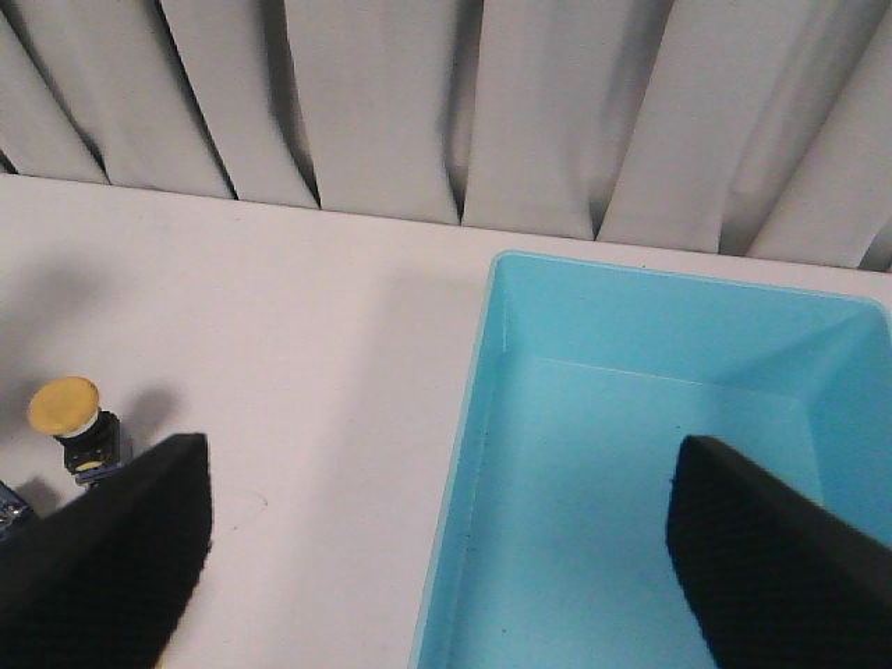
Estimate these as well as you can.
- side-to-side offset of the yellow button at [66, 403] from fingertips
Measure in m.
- Lining my fingers up with the yellow button at [66, 403] takes a sideways move of 0.216 m to the left.
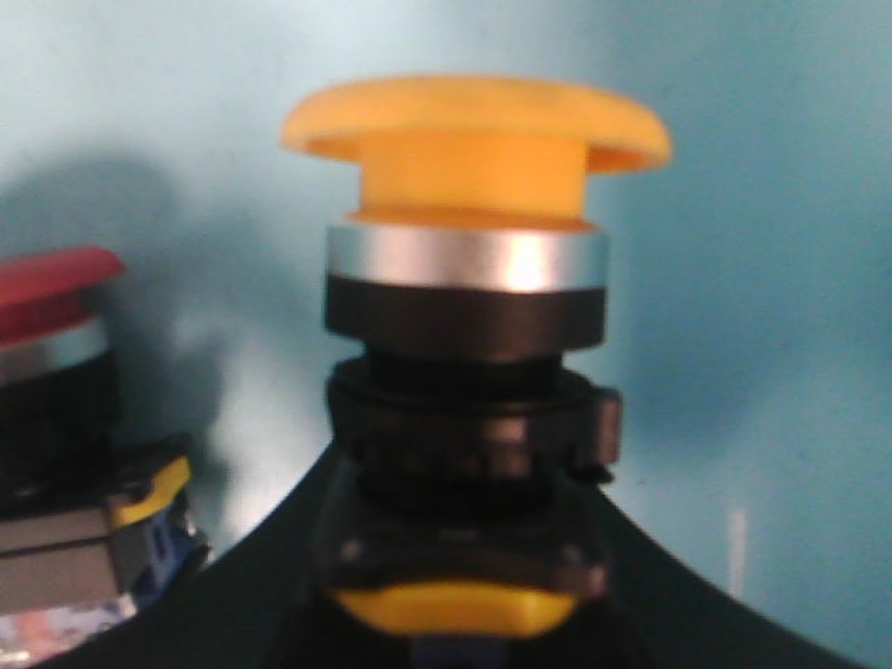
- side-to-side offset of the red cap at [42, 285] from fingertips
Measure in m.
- Lining my fingers up with the red cap at [42, 285] takes a sideways move of 0.072 m to the left.
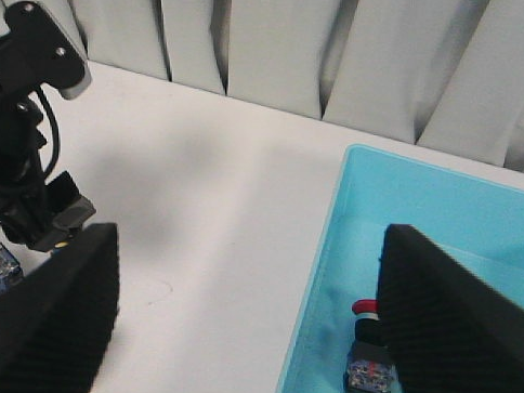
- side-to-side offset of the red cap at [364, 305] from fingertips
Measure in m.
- Lining my fingers up with the red cap at [364, 305] takes a sideways move of 0.096 m to the right.
